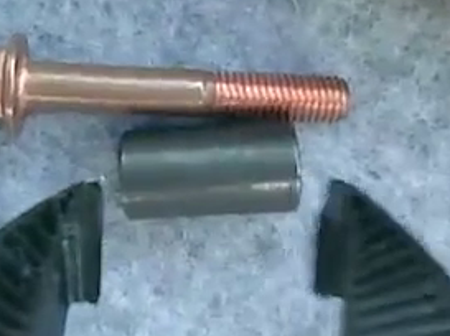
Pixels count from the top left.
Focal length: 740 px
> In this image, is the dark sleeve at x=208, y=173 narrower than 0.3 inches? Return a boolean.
False
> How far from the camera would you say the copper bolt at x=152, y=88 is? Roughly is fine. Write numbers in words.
Six inches
